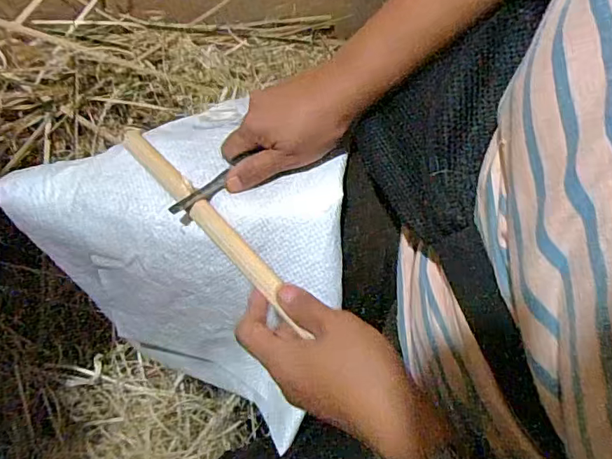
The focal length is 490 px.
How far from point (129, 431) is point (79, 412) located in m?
0.061

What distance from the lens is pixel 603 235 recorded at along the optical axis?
6.86 inches

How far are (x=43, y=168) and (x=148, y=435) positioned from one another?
1.085 feet

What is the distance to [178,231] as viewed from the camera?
0.406m

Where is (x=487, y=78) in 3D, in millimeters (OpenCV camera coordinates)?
(120, -100, 327)

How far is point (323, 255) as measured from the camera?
1.263 feet

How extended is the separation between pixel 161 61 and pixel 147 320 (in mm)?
348

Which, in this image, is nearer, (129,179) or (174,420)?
(129,179)

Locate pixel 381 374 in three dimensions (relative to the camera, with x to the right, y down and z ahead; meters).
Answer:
(0.043, 0.082, 0.281)

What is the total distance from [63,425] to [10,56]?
1.376 ft

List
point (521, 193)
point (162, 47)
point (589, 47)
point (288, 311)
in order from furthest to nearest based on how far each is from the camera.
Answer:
point (162, 47) → point (288, 311) → point (521, 193) → point (589, 47)

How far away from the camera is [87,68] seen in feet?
1.944

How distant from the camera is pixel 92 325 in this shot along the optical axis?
0.605m

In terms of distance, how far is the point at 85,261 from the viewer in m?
0.467

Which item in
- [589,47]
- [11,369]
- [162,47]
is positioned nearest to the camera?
[589,47]

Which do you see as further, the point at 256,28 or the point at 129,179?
the point at 256,28

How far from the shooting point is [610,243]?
172 millimetres

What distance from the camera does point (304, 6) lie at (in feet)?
2.629

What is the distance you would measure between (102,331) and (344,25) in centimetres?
61.5

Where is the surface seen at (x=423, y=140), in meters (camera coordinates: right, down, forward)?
(0.084, -0.063, 0.354)

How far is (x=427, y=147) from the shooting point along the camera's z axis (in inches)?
13.90

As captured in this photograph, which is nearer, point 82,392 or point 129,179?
point 129,179

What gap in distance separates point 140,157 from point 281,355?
22.9cm
